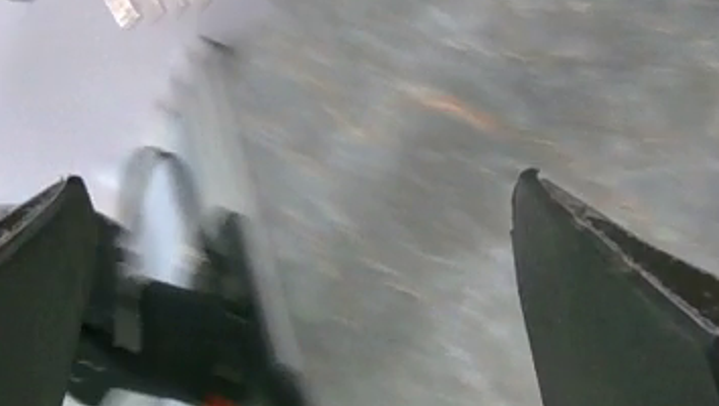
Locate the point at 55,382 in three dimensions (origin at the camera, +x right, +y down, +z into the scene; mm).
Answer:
(-44, 26, 128)

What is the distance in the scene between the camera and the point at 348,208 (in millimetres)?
464

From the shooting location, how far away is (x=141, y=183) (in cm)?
75.2

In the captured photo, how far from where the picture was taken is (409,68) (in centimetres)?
45.3

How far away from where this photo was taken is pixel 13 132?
746 millimetres

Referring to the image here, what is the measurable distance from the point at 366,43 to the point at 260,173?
0.117 m

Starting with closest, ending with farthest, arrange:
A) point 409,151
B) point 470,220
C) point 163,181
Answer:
point 470,220
point 409,151
point 163,181

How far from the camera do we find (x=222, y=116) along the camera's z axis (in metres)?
0.647

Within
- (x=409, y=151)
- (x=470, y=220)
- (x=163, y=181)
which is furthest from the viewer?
(x=163, y=181)

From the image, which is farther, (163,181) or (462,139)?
(163,181)

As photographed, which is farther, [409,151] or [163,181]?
[163,181]

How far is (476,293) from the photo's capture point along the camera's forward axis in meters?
0.366

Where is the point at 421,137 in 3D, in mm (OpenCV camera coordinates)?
(29, -33, 428)

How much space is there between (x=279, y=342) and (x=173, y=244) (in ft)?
0.617

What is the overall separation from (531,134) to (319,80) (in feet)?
0.655

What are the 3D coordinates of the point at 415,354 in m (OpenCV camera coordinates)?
(0.023, 0.064, 0.388)

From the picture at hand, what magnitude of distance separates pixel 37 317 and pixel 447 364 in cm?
26.6

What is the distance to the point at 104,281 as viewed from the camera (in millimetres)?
451

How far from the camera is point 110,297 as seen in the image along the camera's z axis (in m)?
0.452

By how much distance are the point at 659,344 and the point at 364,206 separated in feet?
1.187

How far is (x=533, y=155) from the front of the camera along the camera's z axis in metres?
0.359

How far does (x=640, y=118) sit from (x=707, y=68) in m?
0.030
